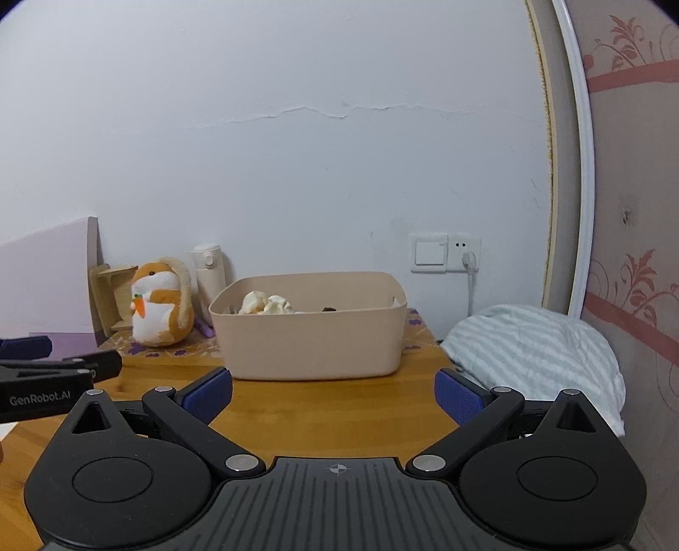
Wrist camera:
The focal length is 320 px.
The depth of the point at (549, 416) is 6.7 centimeters.
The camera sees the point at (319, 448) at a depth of 34.1 centimeters.
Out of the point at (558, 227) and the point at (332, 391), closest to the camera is the point at (332, 391).
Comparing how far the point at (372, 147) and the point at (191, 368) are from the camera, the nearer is the point at (191, 368).
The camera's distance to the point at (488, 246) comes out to 67.4 centimeters.
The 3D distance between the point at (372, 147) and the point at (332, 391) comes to 48.8 centimeters.
